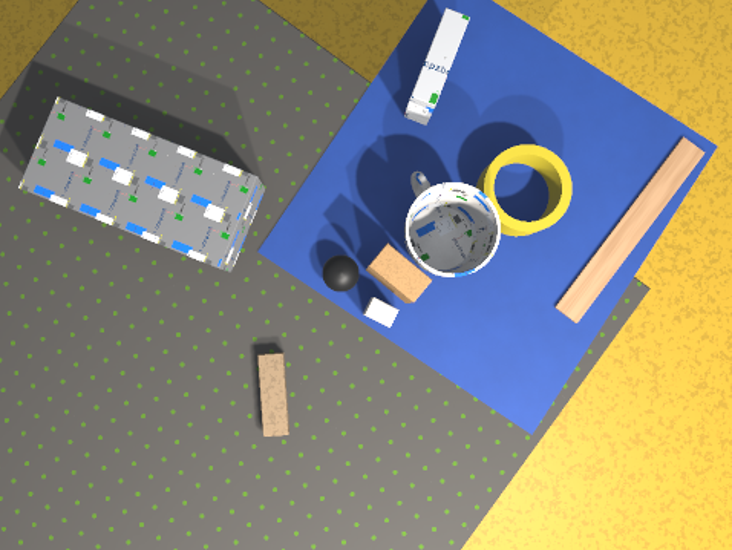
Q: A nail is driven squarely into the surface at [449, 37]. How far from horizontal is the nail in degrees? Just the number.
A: 90
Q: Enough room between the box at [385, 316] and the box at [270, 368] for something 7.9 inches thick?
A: nope
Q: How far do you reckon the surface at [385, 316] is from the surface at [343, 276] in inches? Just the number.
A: 2.5
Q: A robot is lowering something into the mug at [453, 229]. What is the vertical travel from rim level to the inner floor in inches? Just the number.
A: 3.5
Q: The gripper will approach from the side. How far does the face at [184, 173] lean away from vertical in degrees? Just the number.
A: 90
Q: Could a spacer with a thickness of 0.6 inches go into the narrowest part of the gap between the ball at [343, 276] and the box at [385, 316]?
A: yep
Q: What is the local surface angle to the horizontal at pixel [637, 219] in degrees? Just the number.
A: 0
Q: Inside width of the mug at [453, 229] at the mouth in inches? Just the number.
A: 3.7
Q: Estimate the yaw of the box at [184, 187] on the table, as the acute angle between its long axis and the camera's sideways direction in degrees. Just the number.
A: 22
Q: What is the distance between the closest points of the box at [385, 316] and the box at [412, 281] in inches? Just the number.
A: 0.5
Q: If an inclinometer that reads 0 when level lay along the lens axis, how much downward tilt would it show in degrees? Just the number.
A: 87
